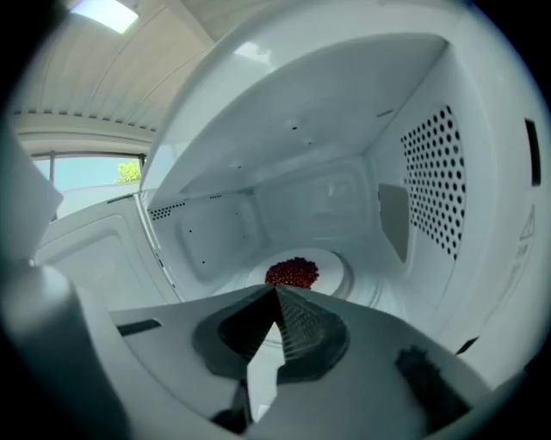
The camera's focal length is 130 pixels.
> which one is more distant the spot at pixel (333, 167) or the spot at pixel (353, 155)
Probably the spot at pixel (333, 167).
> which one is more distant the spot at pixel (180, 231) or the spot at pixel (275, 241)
Probably the spot at pixel (275, 241).
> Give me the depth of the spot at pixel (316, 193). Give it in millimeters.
289 mm or so.
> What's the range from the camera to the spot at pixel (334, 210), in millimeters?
282 mm or so.
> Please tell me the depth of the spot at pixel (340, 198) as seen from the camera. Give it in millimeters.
Depth: 269 mm.
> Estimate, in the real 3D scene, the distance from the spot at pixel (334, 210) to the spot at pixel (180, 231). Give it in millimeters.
Estimated: 307 mm.
